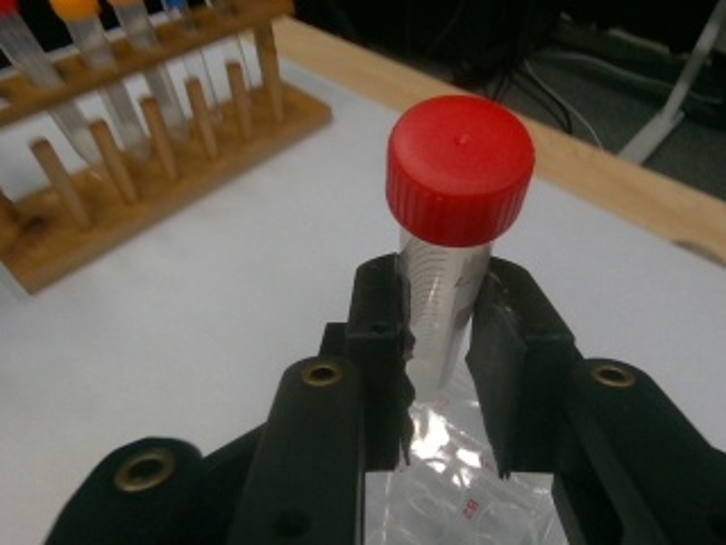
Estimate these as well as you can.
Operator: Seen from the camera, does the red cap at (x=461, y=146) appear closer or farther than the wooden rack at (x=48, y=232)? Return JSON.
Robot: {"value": "closer"}
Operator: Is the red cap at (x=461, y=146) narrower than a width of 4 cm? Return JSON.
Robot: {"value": true}
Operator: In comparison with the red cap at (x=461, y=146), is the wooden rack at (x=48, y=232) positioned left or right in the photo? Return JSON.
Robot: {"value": "left"}
